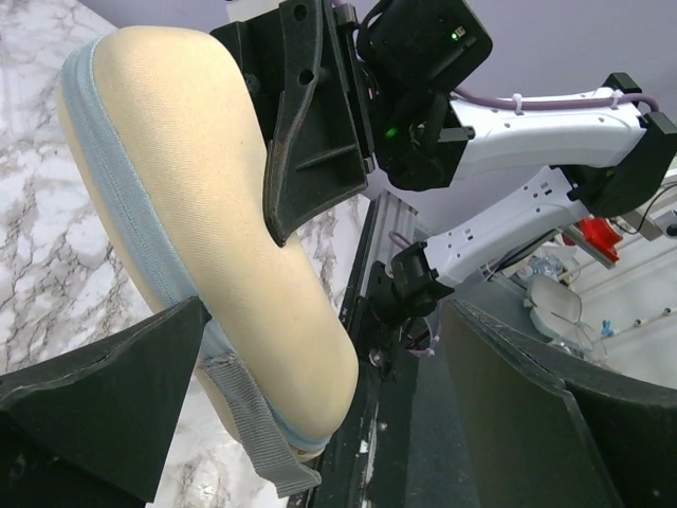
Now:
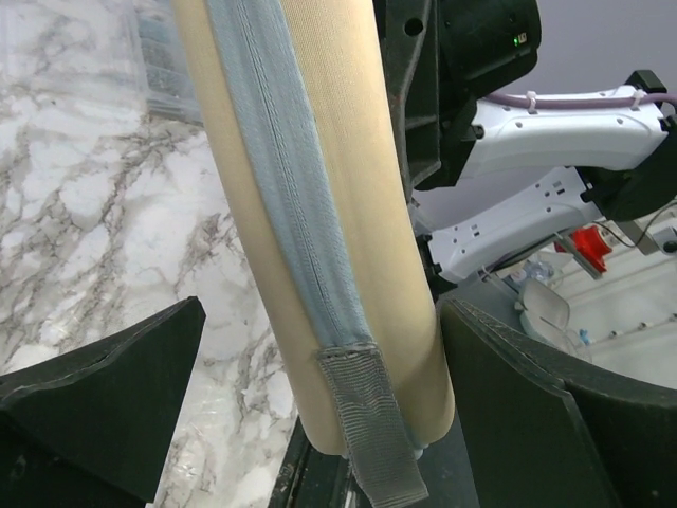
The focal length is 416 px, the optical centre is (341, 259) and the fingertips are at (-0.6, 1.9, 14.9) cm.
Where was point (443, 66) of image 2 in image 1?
[390, 81]
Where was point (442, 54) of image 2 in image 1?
[384, 72]
